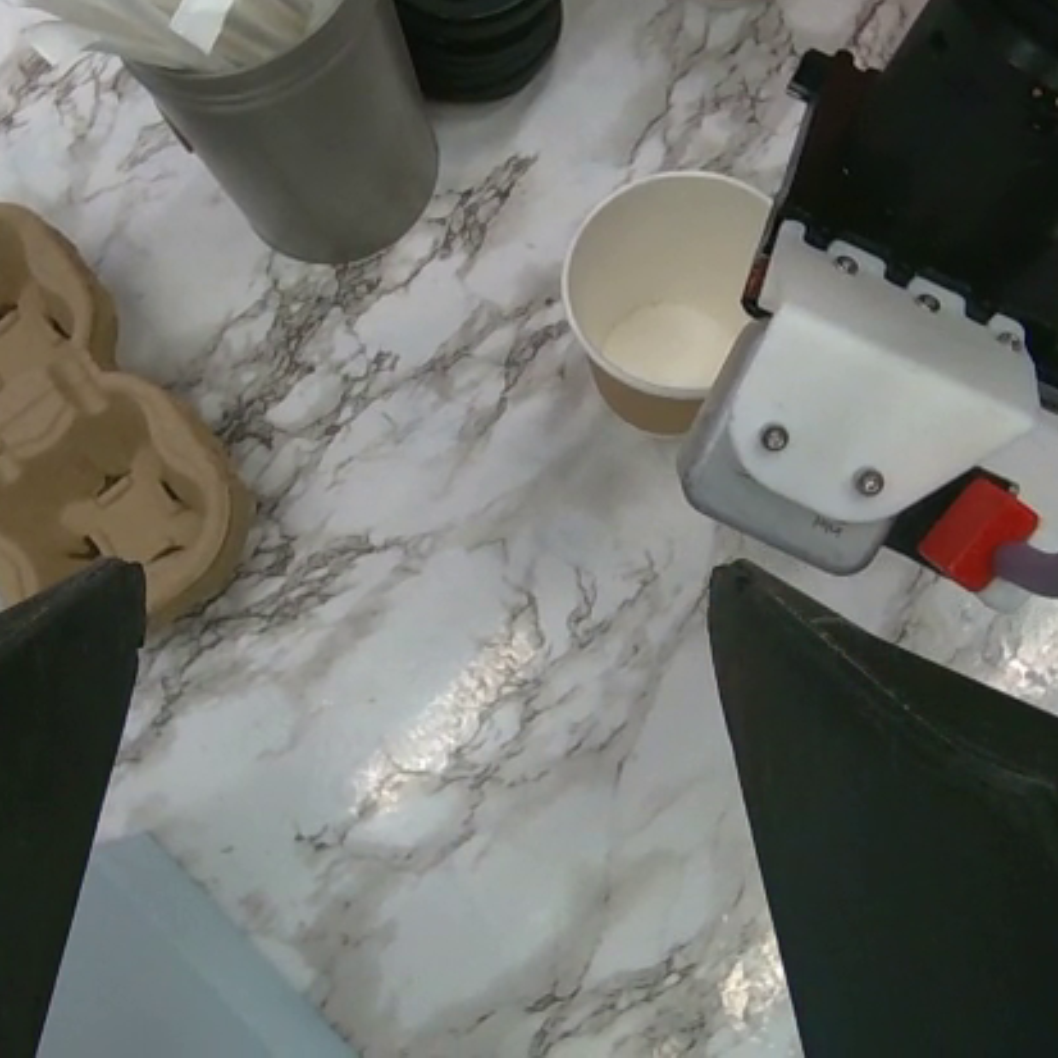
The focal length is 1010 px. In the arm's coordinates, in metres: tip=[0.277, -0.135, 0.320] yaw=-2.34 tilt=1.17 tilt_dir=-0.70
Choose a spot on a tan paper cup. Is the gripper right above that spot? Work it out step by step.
Tan paper cup: at (659, 257)
Where the gripper would land: (554, 693)
Offset right in the picture ≈ 0.052 m
Offset up in the picture ≈ 0.172 m
Picture right, in the arm's axes = (cos(yaw), sin(yaw)) = (cos(-2.34), sin(-2.34)) = (-0.696, -0.718)
Picture up, in the arm's axes = (-sin(yaw), cos(yaw)) = (0.718, -0.696)
Move = offset right * picture right + offset up * picture up = 0.052 * (-0.696, -0.718) + 0.172 * (0.718, -0.696) = (0.087, -0.157) m
New position = tip + move = (0.277, -0.135) + (0.087, -0.157) = (0.364, -0.292) m
Distance to move = sqrt(0.087^2 + (-0.157)^2) = 0.179 m
Lined up (within 0.02 m)? 0.179 >= 0.02, so no
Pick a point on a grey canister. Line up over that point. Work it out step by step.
Grey canister: at (313, 137)
Where the gripper would land: (554, 693)
Offset right in the picture ≈ -0.084 m
Offset up in the picture ≈ 0.214 m
Picture right, in the arm's axes = (cos(yaw), sin(yaw)) = (cos(-2.34), sin(-2.34)) = (-0.696, -0.718)
Picture up, in the arm's axes = (-sin(yaw), cos(yaw)) = (0.718, -0.696)
Move = offset right * picture right + offset up * picture up = -0.084 * (-0.696, -0.718) + 0.214 * (0.718, -0.696) = (0.212, -0.089) m
New position = tip + move = (0.277, -0.135) + (0.212, -0.089) = (0.489, -0.224) m
Distance to move = sqrt(0.212^2 + (-0.089)^2) = 0.230 m
Lined up to begin with (within 0.02 m)? 0.230 >= 0.02, so no
